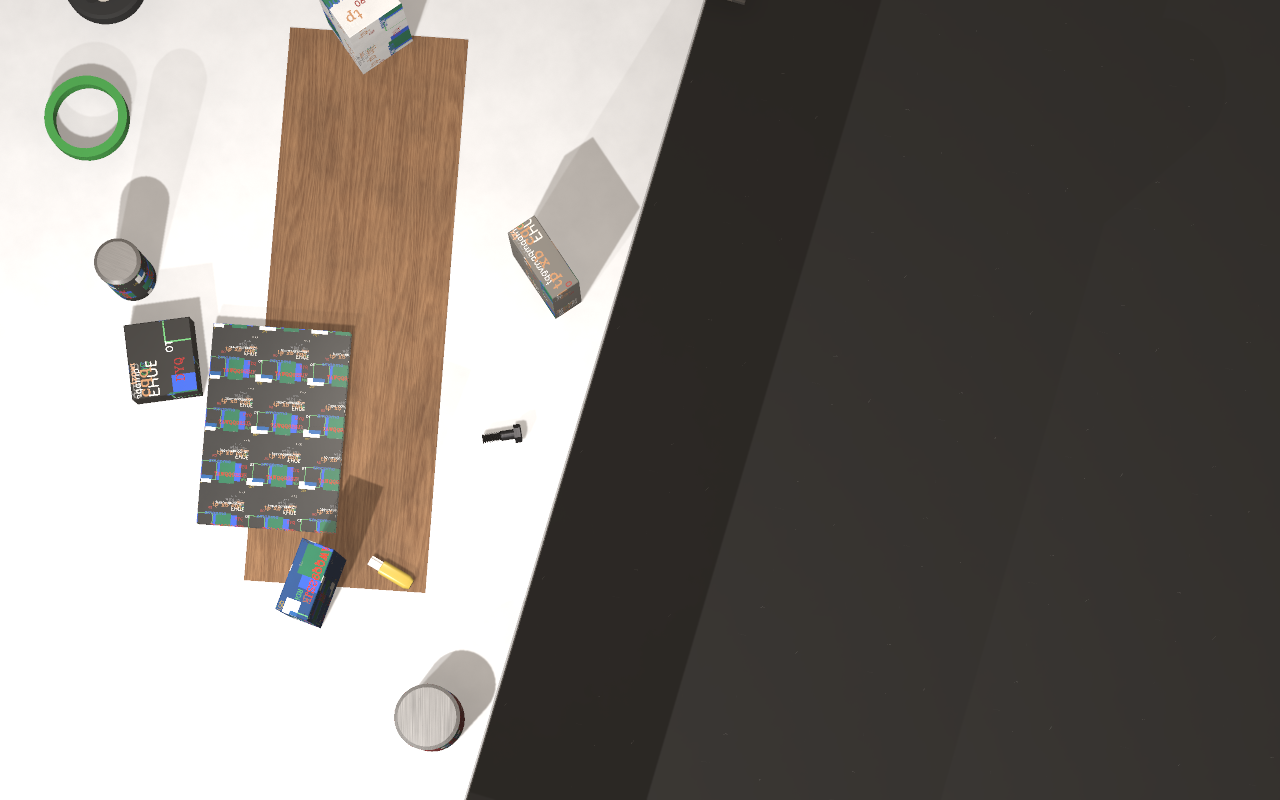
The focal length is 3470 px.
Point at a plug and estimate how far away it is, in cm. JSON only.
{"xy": [391, 573], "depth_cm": 398.9}
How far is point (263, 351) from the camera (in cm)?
401.4
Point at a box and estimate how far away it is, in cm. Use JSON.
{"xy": [545, 267], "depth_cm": 388.2}
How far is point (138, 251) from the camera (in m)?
3.913
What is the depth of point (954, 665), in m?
4.919
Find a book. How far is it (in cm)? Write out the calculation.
Pixel: (274, 428)
Edge pixels: (266, 528), (282, 328)
Size in the image = √((282 − 266)² + (528 − 328)²) = 201 px
Actual size ≈ 23.3 cm
Depth = focal length × actual size / size in the image = 3470 × 23.3 / 201 = 402.2 cm
